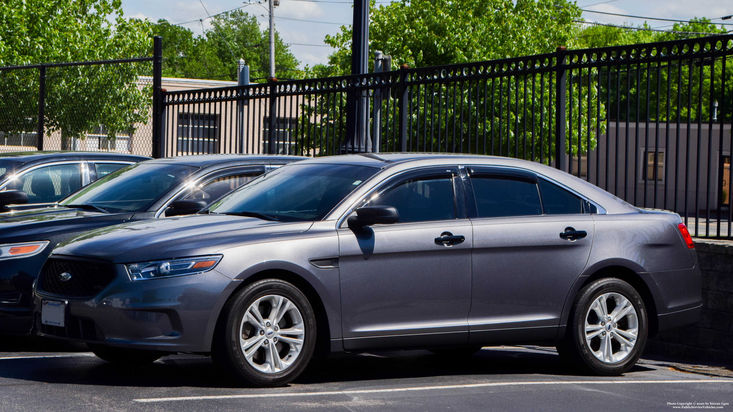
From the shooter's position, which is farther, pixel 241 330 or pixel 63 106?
pixel 63 106

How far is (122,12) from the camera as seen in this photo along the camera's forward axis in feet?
111

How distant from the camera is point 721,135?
684cm

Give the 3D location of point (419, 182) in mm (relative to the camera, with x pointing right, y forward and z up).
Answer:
(371, 5992, 165)

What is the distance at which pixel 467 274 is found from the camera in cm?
583

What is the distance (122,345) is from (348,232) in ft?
5.09

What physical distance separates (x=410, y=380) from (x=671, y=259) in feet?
7.40

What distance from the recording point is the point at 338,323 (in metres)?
5.46

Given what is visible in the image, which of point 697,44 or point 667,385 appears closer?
point 667,385

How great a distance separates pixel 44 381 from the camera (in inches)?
210

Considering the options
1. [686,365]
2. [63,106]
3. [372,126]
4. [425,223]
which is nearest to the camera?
[425,223]

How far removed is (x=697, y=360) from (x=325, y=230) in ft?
12.3

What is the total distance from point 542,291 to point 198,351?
2.46 meters

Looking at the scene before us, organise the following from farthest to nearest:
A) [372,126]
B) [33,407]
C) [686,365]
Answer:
[372,126], [686,365], [33,407]

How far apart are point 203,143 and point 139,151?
710 inches

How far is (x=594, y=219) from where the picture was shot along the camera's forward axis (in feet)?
20.7

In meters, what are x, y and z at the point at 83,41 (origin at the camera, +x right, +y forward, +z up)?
(-10.15, 30.72, 5.89)

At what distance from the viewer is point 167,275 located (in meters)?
5.04

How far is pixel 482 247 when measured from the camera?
19.2 ft

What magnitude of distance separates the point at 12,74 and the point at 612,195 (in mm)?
16468

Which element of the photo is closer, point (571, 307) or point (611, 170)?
point (571, 307)

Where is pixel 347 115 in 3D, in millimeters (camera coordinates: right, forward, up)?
(-234, 10344, 1090)

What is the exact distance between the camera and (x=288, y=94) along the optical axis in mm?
11461
